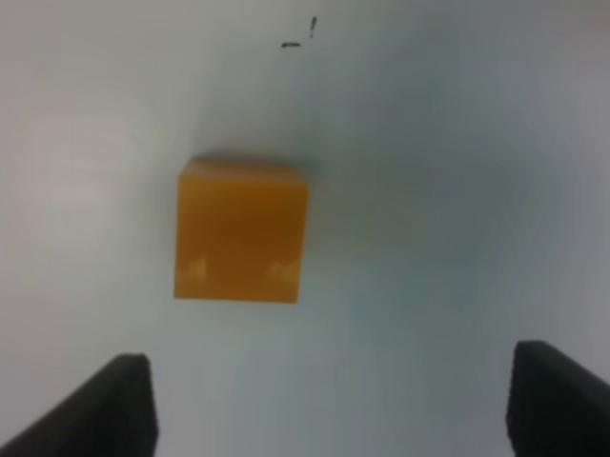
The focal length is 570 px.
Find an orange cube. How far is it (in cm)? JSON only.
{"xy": [240, 231], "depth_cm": 17.4}
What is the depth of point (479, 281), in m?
0.231
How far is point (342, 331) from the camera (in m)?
0.230
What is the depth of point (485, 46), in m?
0.211
